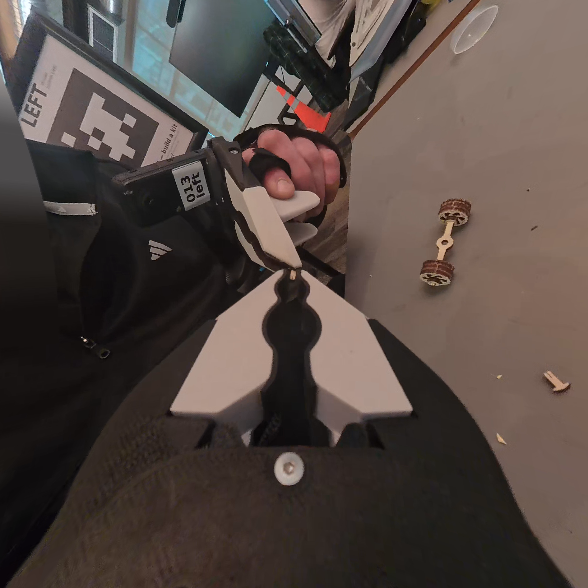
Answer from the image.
How far does the camera sit from the spot at column 543, row 70?
Answer:
8.2 inches
How far does the camera sit from the spot at column 219, row 310?
Answer:
12.2 inches
How far does the camera sit from the spot at column 521, row 403?
Answer:
5.2 inches
How far does the camera sit from the spot at column 327, row 221?
Answer:
78.2 inches
How far does the camera sit from the spot at column 133, row 340?
Answer:
10.0 inches
